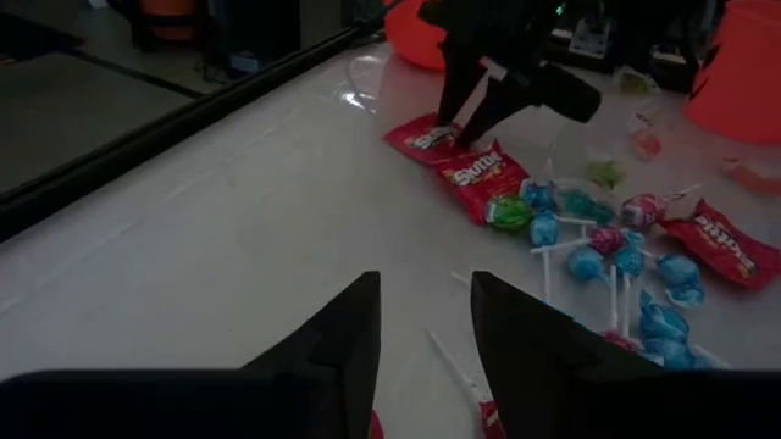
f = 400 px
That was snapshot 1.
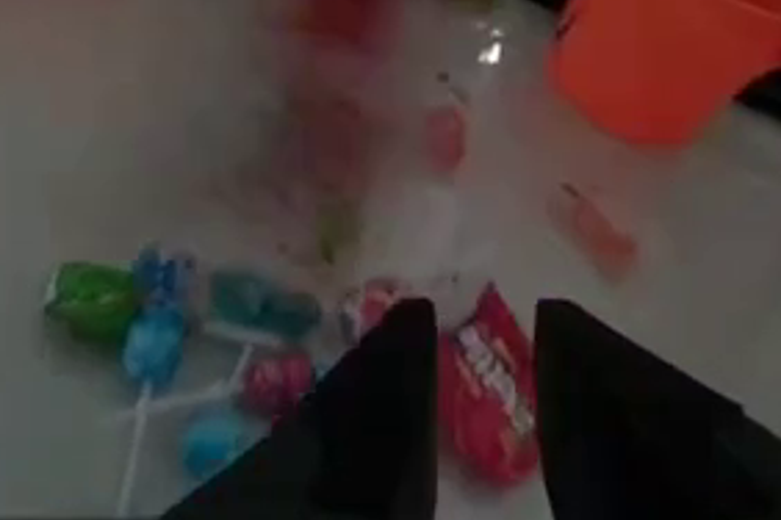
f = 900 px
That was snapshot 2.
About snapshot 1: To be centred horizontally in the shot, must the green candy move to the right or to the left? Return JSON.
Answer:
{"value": "left"}
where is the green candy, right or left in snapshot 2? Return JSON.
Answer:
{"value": "left"}
